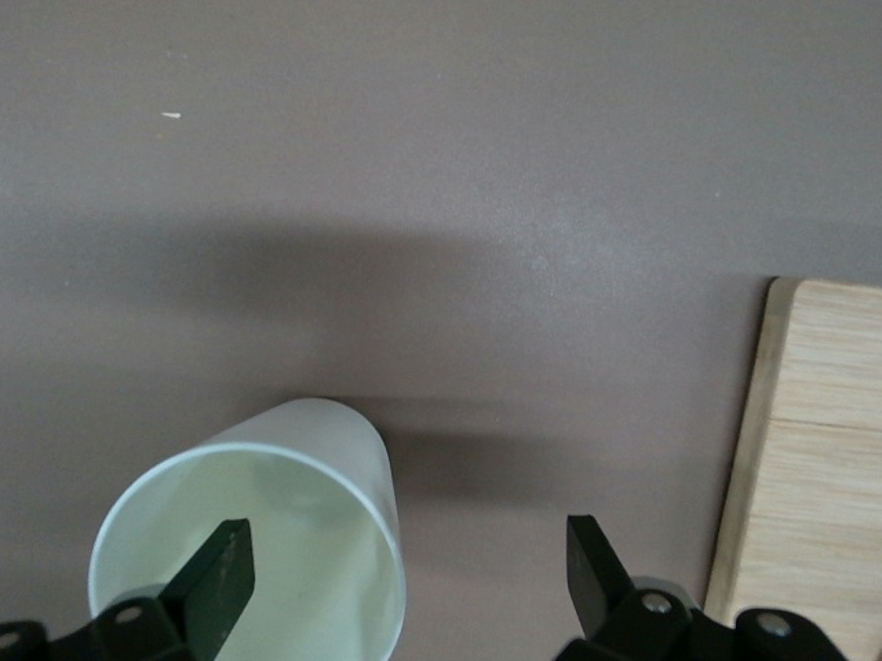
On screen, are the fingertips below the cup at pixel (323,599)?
No.
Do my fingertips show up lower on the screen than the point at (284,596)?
No.
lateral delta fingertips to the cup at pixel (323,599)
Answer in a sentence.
To line the gripper up with the cup at pixel (323,599), it needs to move 2.8 cm to the left.
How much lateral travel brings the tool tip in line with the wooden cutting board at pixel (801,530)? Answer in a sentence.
Compared with the fingertips, the wooden cutting board at pixel (801,530) sits off to the side by 14.5 cm to the right.
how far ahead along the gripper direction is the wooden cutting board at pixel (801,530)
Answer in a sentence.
In the gripper's forward direction, the gap from the tips to the wooden cutting board at pixel (801,530) measures 3.1 cm.
